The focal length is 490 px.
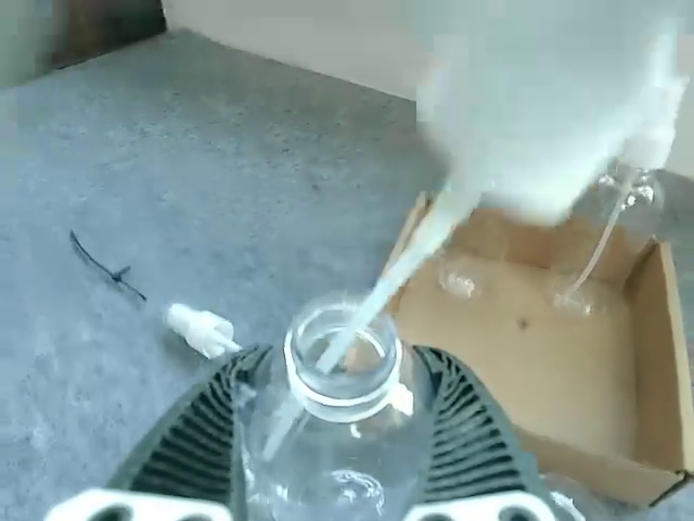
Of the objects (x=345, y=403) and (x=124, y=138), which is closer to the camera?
(x=345, y=403)

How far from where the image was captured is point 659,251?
28.8cm

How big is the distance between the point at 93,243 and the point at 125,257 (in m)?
0.032

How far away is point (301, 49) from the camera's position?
58.6 centimetres

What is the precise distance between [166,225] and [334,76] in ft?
0.898

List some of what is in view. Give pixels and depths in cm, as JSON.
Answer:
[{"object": "cardboard box", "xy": [651, 325], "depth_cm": 27.3}, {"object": "bottle", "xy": [324, 457], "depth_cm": 10.0}, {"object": "grey carpet", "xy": [163, 163], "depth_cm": 43.0}]

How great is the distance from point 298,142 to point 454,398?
0.383 m

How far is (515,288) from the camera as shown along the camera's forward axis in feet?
1.045

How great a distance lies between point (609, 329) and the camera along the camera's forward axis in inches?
11.58

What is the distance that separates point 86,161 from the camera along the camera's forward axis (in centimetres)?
43.4

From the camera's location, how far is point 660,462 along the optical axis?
0.214 m

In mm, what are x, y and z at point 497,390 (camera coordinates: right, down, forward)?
(75, 70, 267)

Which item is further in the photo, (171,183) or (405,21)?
(405,21)

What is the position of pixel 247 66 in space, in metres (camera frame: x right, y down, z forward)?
(-0.129, -0.224, 0.565)

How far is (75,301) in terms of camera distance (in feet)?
1.048

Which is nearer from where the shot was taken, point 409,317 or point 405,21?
point 409,317

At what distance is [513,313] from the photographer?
30.4cm
